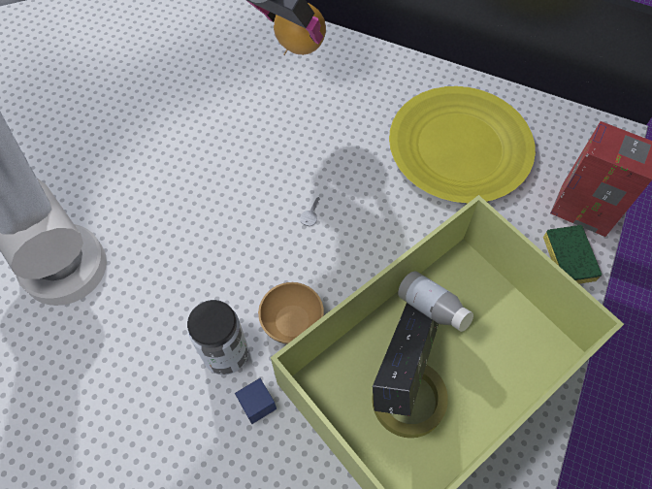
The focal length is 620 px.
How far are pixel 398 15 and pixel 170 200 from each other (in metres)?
0.58

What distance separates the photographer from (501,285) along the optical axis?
3.118 feet

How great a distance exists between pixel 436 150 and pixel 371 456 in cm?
52.7

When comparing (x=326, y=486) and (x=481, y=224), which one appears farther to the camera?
(x=481, y=224)

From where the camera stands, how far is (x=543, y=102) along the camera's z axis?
1.13 metres

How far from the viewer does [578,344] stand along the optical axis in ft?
2.95

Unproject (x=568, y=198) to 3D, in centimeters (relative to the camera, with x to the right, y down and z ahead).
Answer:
(38.2, -7.3, 96.4)

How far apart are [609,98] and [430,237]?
56.0cm

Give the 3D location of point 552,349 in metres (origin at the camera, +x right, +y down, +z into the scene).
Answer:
(0.334, 0.155, 0.901)

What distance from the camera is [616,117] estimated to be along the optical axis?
111.2cm

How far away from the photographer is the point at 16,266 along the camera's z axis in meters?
0.81

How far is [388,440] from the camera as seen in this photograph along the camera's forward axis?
84.1 centimetres

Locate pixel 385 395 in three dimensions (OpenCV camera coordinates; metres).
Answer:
(0.071, 0.180, 0.734)

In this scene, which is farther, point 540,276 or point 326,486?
point 540,276

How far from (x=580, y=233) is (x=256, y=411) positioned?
1.874 ft

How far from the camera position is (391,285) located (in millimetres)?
898

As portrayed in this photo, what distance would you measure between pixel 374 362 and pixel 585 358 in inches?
11.22

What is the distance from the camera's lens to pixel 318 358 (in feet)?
2.94

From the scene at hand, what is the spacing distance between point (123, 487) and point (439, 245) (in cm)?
55.0

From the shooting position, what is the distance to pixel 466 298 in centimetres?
94.0
